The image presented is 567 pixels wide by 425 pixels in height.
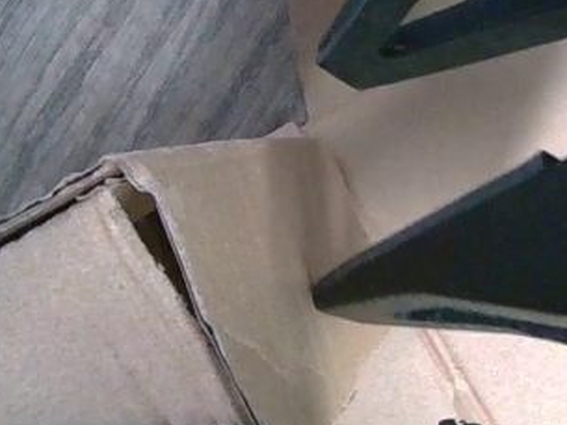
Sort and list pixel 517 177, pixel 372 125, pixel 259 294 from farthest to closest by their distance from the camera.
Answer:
pixel 372 125 → pixel 259 294 → pixel 517 177

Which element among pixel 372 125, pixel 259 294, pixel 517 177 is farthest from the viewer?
pixel 372 125

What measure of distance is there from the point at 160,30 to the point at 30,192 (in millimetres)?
55

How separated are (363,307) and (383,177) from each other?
0.072 m

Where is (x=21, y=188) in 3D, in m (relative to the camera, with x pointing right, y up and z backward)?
(-0.069, 0.006, -0.197)

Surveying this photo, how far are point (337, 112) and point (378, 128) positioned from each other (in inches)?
0.46

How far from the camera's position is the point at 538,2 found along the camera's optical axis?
0.480ft

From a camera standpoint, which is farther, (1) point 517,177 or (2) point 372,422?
(2) point 372,422

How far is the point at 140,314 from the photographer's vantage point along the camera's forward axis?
97 mm

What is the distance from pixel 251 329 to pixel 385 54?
0.255 feet

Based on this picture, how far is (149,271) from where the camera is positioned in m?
0.097

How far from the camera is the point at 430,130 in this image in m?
0.192

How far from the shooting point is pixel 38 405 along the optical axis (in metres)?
0.102

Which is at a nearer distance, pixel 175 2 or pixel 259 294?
pixel 259 294

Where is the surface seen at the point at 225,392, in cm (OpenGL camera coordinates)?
(-0.7, -2.4, -9.8)

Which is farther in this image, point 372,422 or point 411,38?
point 372,422

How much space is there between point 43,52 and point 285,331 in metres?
0.116

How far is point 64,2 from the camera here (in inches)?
7.68

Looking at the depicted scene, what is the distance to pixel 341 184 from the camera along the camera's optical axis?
19.1 centimetres

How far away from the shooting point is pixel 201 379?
97mm

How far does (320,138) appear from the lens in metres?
0.191

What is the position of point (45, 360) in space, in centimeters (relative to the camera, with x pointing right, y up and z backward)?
(-3.2, -2.0, -10.0)

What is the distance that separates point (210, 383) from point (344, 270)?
3.9 cm
